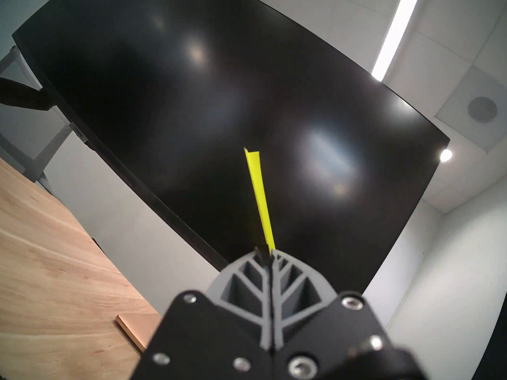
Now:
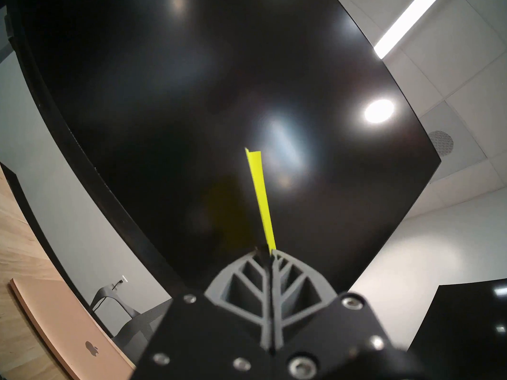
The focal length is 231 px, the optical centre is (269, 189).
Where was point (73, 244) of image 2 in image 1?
[158, 289]
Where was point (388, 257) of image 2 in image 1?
[465, 241]
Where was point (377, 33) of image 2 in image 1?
[385, 23]
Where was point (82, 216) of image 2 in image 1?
[163, 263]
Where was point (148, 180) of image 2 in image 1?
[214, 216]
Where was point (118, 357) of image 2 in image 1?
hidden
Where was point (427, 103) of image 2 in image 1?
[458, 72]
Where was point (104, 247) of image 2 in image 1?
[187, 287]
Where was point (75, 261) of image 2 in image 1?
[163, 304]
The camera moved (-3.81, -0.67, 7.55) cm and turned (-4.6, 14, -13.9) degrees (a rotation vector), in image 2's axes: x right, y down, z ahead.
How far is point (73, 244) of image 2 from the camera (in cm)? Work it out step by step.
Same point in image 1: (158, 289)
Lens distortion: too large to triangulate
Depth ≈ 188.8 cm
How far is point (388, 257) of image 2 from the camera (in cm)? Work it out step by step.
Same point in image 1: (465, 241)
Lens distortion: too large to triangulate
Depth ≈ 217.3 cm
